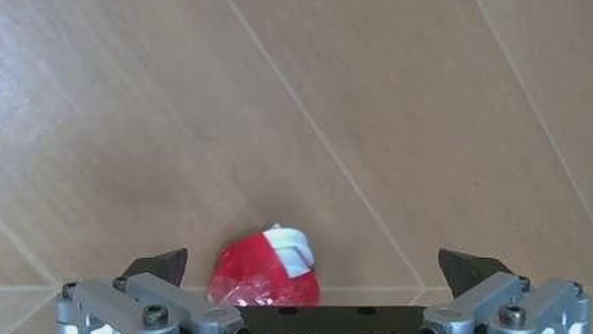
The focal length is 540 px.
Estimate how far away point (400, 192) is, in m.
0.32
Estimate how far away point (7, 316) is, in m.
0.23
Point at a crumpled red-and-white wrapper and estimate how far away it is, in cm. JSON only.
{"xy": [265, 271], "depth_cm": 24.3}
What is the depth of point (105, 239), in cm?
24.3
